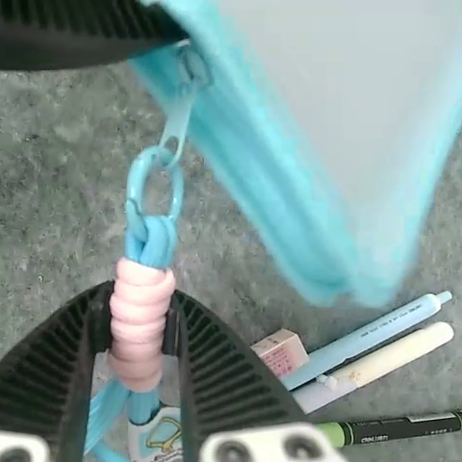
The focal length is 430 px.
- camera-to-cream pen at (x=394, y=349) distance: 23 centimeters.
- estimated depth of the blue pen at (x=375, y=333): 23 centimeters.
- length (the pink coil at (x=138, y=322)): 4 centimeters.
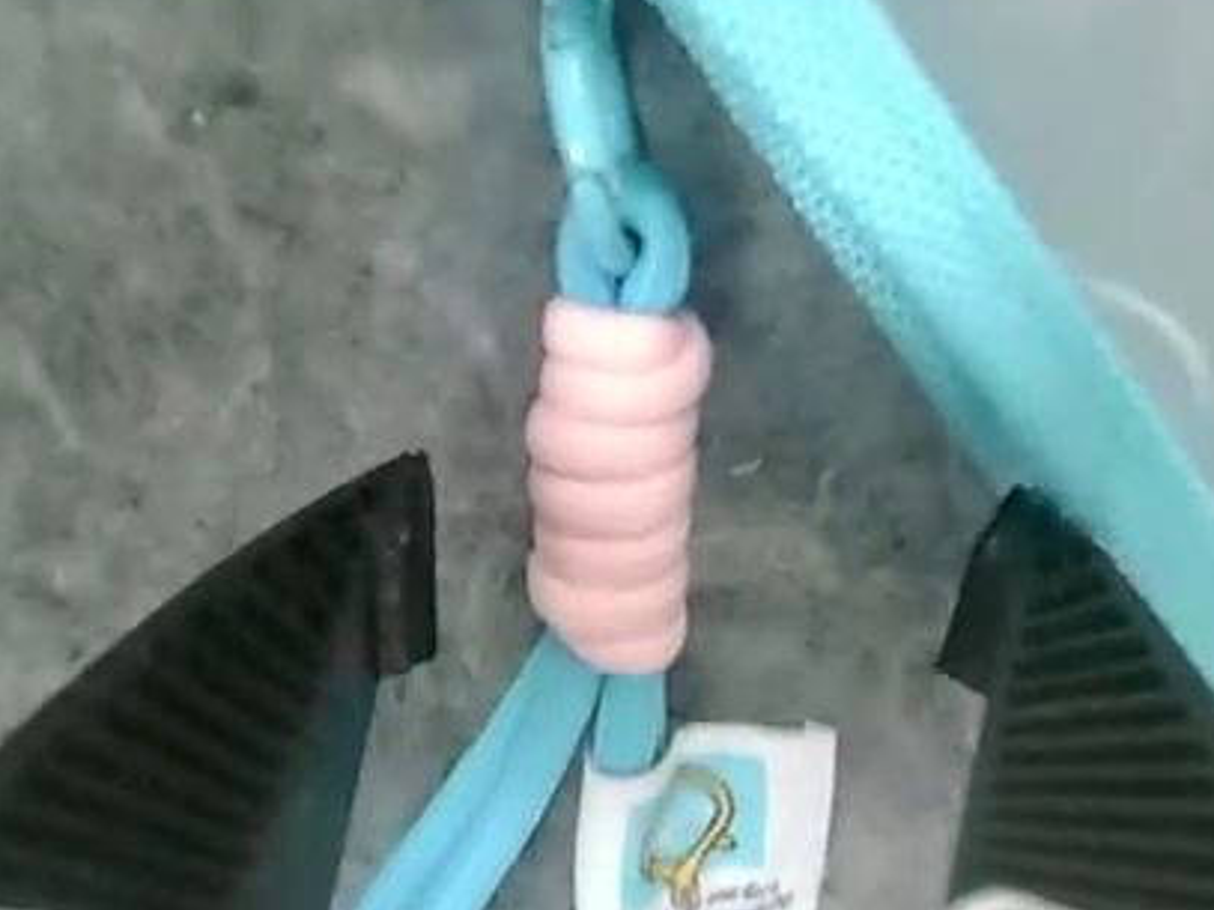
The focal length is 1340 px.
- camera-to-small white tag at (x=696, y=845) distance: 15 centimeters.
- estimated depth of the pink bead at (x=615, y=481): 12 centimeters.
